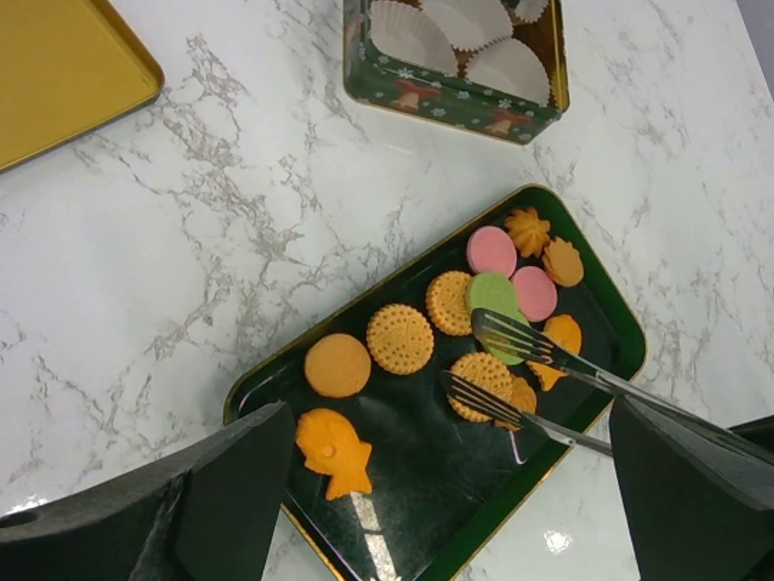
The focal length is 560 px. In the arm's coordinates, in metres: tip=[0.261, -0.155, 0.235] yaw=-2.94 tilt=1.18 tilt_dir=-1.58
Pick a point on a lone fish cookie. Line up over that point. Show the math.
Lone fish cookie: pixel (332, 444)
Spot straight below the gripper: (286, 457)
Gap right in the picture ≈ 0.024 m
Gap up in the picture ≈ 0.007 m
Picture right, in the arm's axes = (cos(yaw), sin(yaw)) = (cos(-2.94), sin(-2.94)) = (-0.980, -0.200)
Picture up, in the arm's axes = (-sin(yaw), cos(yaw)) = (0.200, -0.980)
Move = gap right × picture right + gap up × picture up = 0.024 × (-0.980, -0.200) + 0.007 × (0.200, -0.980) = (-0.022, -0.012) m
Goal = tip + move = (0.261, -0.155) + (-0.022, -0.012) = (0.239, -0.167) m
Length of the move = √((-0.022)² + (-0.012)²) = 0.025 m
Already lined up (within 0.02 m)? 0.025 ≥ 0.02, so no
